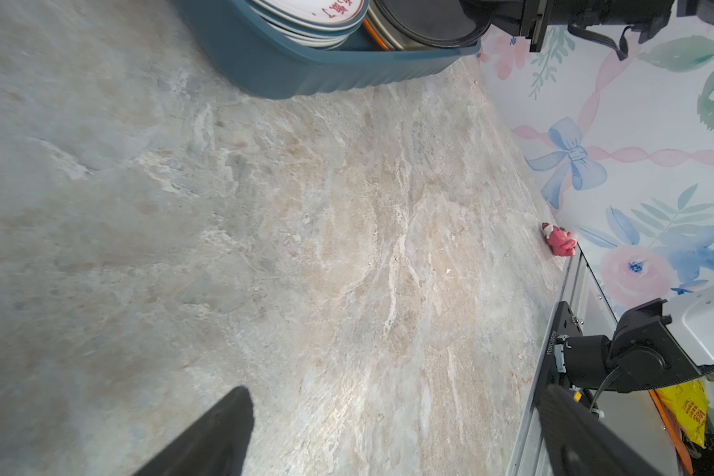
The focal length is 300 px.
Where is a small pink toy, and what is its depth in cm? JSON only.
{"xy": [559, 240], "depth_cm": 52.4}
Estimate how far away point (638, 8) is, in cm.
28.8
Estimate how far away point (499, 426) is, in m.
0.313
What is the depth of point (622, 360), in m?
0.352
